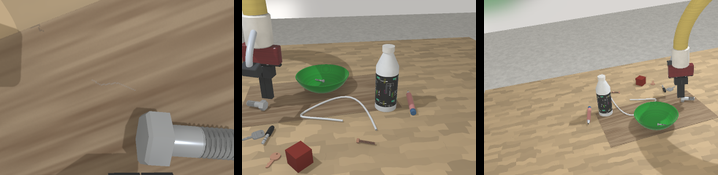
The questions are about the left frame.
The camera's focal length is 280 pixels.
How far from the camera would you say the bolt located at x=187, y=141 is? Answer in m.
0.13 m

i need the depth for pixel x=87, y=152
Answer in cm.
15 cm

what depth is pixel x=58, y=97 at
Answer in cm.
14 cm

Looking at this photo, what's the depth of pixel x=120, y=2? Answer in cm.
13 cm

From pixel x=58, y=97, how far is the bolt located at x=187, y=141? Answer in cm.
7 cm

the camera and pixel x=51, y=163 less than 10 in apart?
yes

